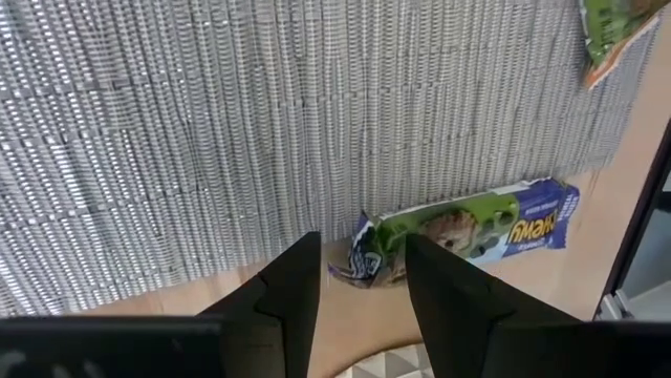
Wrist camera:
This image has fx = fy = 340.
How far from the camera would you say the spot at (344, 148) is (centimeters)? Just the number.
11
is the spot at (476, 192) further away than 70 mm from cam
yes
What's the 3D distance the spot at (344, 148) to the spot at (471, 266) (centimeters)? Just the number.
5
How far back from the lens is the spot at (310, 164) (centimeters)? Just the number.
11
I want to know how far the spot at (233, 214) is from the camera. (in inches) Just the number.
4
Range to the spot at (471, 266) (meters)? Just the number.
0.08
